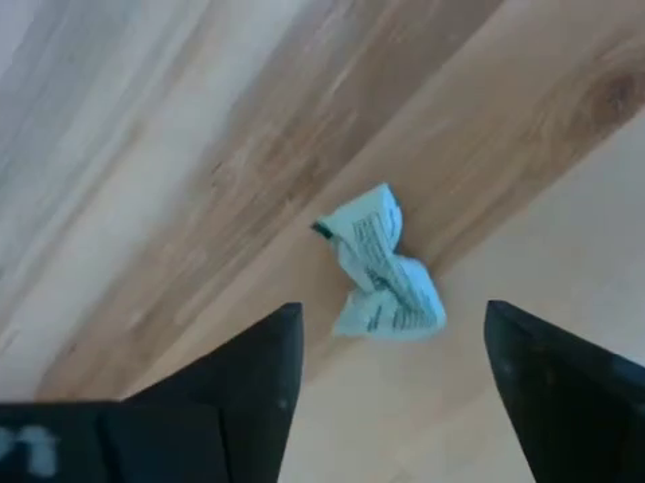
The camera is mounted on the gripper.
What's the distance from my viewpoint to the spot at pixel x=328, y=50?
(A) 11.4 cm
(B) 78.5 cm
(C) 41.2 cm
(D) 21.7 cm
(A)
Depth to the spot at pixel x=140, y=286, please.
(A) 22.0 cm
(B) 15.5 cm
(B)
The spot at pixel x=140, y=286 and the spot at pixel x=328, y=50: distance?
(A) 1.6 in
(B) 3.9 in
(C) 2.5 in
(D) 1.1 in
(B)
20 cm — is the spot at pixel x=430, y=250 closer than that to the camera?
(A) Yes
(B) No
(A)
